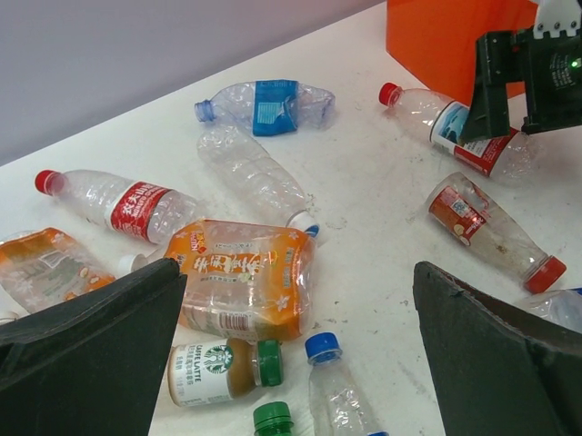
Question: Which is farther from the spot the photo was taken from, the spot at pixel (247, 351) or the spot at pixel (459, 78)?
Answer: spot at pixel (459, 78)

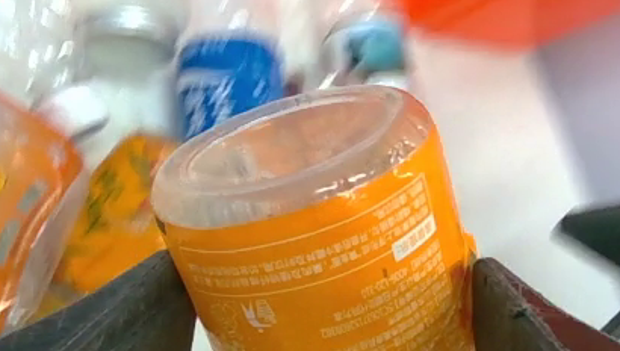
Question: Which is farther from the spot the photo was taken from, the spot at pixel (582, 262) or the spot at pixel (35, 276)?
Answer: spot at pixel (582, 262)

